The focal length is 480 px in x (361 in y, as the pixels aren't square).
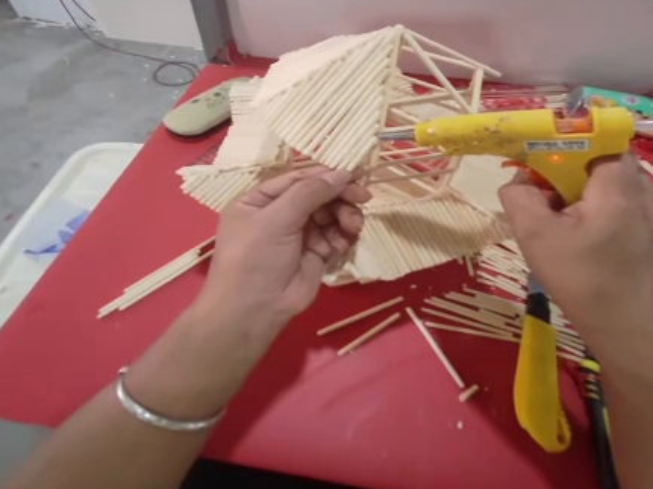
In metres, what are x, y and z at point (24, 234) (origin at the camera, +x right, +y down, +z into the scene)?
(-0.577, -0.029, 0.946)

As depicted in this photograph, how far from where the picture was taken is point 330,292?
0.495 meters

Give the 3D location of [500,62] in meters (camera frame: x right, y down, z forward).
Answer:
(0.249, -0.334, 0.612)

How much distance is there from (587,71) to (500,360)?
515 mm

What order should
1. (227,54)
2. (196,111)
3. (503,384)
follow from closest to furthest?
(503,384) < (196,111) < (227,54)

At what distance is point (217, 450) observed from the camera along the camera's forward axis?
0.430 metres

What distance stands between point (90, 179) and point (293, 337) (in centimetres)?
76.5

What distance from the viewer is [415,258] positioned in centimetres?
35.7

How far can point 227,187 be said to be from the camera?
355mm

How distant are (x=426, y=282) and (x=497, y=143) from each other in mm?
283

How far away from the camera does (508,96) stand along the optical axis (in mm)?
621

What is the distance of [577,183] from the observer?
0.812ft

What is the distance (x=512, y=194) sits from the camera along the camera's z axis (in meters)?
0.264

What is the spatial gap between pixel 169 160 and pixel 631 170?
47.4cm

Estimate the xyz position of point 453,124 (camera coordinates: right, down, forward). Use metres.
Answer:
(0.068, -0.082, 0.240)

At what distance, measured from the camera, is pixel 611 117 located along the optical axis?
212mm

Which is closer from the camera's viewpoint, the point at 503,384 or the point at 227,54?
the point at 503,384

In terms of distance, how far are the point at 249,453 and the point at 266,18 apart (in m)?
0.635

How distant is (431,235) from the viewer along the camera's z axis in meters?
0.362

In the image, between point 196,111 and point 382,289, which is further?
point 196,111

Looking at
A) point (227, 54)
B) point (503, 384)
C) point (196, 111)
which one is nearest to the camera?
point (503, 384)

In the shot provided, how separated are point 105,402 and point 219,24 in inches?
23.41
